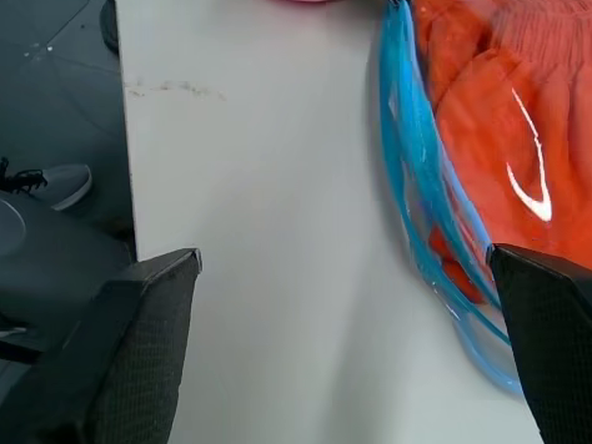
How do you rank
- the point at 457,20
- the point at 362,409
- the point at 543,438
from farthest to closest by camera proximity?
the point at 457,20 → the point at 362,409 → the point at 543,438

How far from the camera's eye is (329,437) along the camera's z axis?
0.523 feet

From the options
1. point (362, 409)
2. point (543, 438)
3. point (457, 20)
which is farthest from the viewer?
point (457, 20)

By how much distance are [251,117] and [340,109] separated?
4.1 centimetres

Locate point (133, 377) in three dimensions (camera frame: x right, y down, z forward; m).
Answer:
(-0.022, 0.021, 0.067)

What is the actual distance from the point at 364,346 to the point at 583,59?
0.528 ft

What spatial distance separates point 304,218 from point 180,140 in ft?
0.229

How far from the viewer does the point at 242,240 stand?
198mm

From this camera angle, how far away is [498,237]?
17.6 centimetres

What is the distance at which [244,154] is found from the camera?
0.221 meters

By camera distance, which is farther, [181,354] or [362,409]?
[362,409]

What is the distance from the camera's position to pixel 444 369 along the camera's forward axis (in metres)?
0.168

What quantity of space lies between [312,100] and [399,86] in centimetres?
4.4

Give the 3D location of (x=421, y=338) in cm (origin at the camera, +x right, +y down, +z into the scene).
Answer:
(4.5, 4.2, 17.4)

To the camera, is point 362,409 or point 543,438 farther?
point 362,409

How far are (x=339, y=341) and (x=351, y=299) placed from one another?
0.054 ft

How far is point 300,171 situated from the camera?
0.214 m

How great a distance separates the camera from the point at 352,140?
22.0cm

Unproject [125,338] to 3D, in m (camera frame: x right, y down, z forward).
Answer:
(-0.022, 0.015, 0.065)

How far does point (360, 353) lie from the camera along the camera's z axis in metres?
0.173

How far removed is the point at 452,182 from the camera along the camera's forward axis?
179 millimetres

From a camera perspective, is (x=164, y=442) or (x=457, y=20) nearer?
(x=164, y=442)
